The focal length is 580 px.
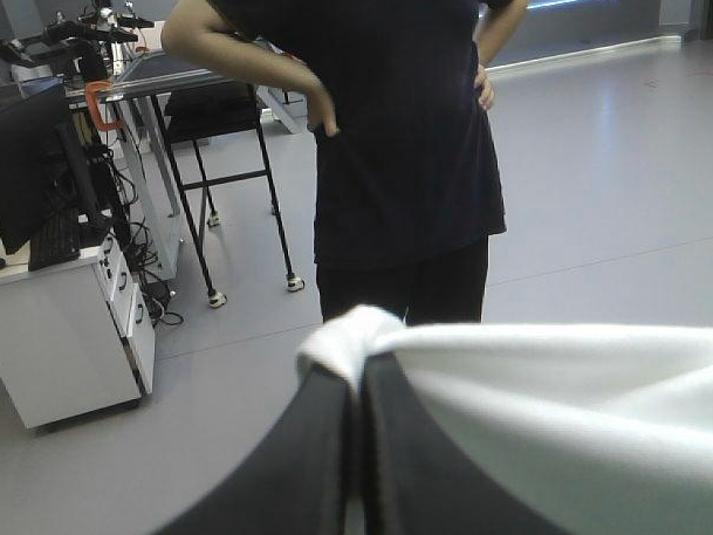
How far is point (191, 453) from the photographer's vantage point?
1.846m

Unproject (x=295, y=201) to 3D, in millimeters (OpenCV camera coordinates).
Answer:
(-378, -408, 3566)

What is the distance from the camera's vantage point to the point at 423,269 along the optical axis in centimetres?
116.5

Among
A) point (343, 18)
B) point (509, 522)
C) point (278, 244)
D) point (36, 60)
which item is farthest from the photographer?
point (278, 244)

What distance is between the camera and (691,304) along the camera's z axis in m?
2.075

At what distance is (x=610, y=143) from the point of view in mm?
3579

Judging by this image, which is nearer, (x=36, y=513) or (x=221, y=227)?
(x=36, y=513)

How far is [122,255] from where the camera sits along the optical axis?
2236 mm

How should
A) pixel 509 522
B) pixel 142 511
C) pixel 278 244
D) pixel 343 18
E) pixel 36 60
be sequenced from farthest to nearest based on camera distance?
pixel 278 244
pixel 36 60
pixel 142 511
pixel 343 18
pixel 509 522

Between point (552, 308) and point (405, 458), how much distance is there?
2205 mm

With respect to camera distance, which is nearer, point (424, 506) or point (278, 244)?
point (424, 506)

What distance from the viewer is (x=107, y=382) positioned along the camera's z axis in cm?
200.9

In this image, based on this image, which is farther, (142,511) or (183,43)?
(142,511)

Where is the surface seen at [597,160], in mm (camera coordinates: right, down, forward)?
(1400, -621, 3362)

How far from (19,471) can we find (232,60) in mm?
1609

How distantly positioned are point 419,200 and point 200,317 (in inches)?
68.41

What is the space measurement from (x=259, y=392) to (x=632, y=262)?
155.6 centimetres

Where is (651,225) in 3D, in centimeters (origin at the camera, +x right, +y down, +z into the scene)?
(132.1, -19.1, 261.6)

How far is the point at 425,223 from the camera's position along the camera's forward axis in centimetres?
106.1

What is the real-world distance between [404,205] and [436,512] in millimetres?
985

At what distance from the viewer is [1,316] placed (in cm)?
178.9

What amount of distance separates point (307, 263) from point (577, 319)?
128.7 cm

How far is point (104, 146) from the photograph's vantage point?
2.453 m
